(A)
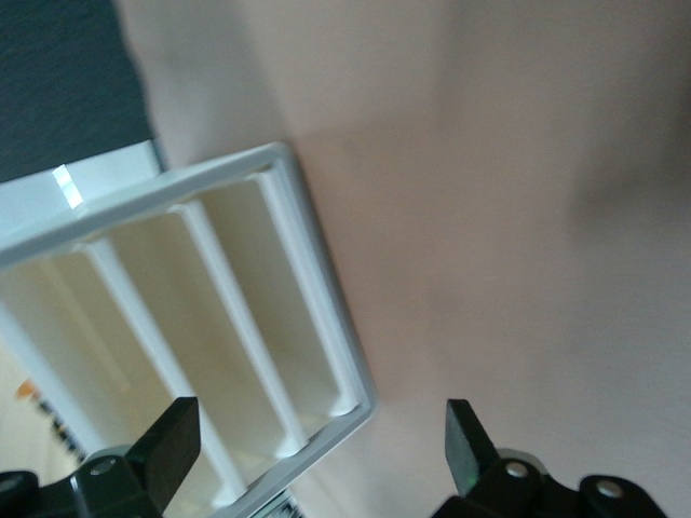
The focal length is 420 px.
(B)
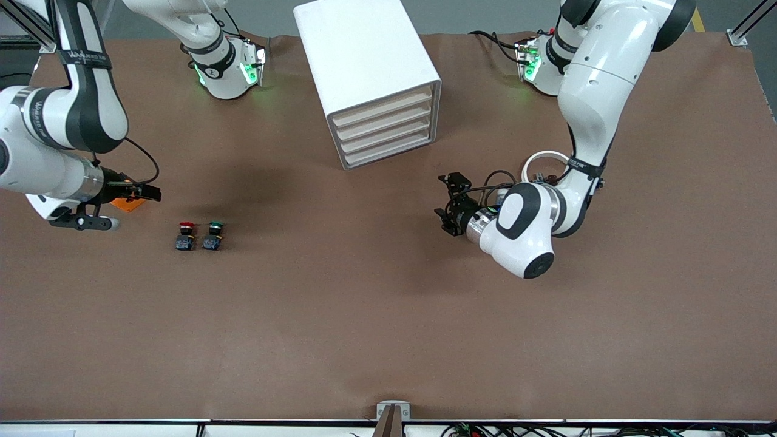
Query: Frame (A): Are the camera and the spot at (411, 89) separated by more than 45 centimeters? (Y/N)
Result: N.
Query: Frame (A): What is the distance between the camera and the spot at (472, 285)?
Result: I'd say 23.8 centimeters.
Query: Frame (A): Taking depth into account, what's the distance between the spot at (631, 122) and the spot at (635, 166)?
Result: My estimate is 1.5 centimeters.
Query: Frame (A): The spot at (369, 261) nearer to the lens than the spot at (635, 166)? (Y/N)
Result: N.
